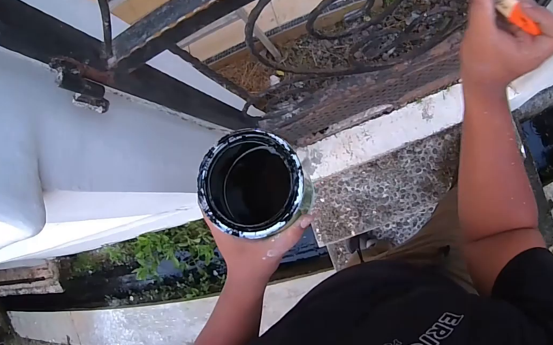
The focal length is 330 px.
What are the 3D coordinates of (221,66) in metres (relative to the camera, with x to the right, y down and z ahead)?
(-0.227, -0.425, 1.284)

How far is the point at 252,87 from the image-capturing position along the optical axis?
1.183 meters

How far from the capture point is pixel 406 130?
1.101 meters

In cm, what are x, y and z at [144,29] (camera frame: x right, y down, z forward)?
(-15.0, -15.3, 32.1)

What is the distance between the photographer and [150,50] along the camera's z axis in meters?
0.334

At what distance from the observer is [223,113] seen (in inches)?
25.80

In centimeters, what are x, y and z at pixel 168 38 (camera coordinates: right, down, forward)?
(-12.2, -14.5, 33.0)

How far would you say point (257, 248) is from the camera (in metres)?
0.342

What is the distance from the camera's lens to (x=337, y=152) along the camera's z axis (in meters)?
1.173

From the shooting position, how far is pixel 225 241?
0.349 metres

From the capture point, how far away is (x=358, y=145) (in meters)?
1.149

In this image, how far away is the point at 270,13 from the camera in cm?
117.1
